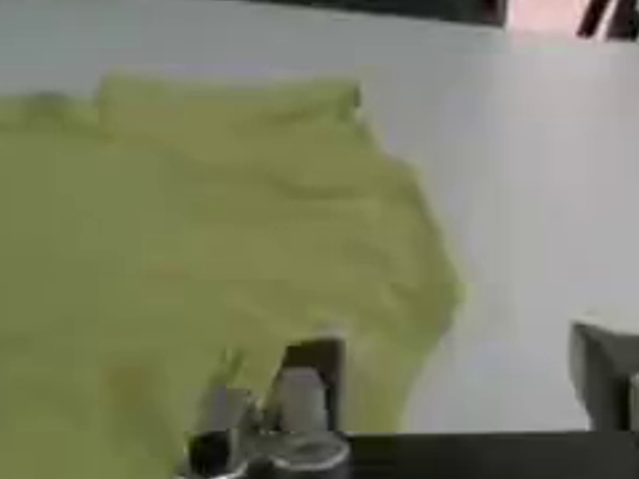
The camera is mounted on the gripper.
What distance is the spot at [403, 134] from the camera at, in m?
I'd estimate 0.487 m.
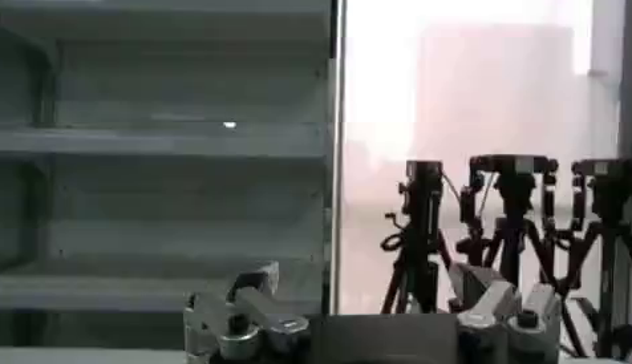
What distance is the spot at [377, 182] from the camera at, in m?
I'd estimate 1.493 m.
